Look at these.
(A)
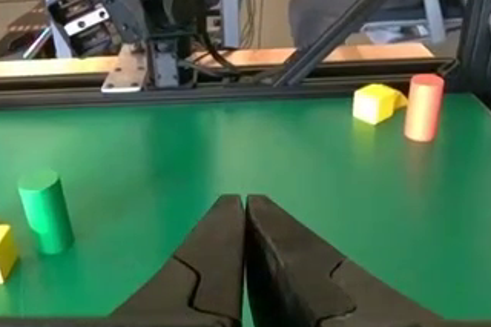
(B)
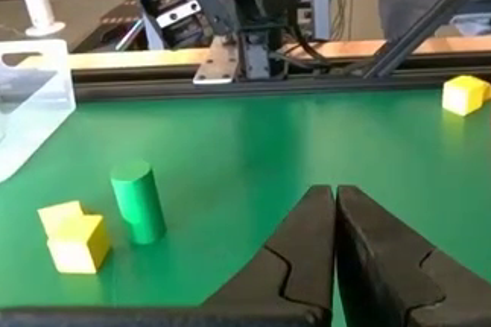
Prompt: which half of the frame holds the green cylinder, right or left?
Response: Left.

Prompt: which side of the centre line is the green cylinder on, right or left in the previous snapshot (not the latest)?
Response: Left.

